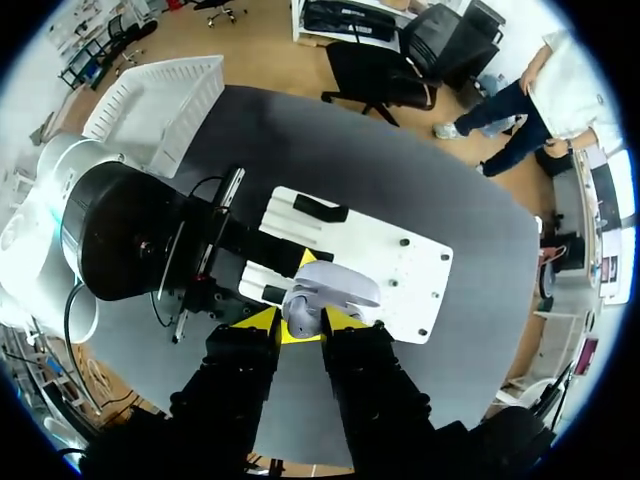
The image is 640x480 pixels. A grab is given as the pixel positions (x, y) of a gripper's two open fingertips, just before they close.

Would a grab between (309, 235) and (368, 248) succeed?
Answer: No

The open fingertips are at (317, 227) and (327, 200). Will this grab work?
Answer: Yes

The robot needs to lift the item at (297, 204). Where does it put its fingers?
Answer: [[314, 227], [323, 197]]

